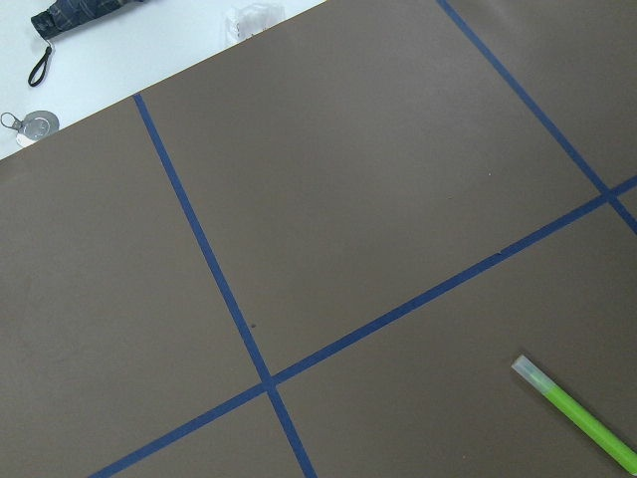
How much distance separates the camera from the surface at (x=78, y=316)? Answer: 50.3 centimeters
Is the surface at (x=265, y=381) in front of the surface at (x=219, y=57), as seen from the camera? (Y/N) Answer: Y
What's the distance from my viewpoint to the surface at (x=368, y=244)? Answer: 49.7 centimeters
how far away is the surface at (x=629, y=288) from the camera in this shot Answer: 45.5 centimeters
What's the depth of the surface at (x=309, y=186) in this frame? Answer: 52.6 centimeters
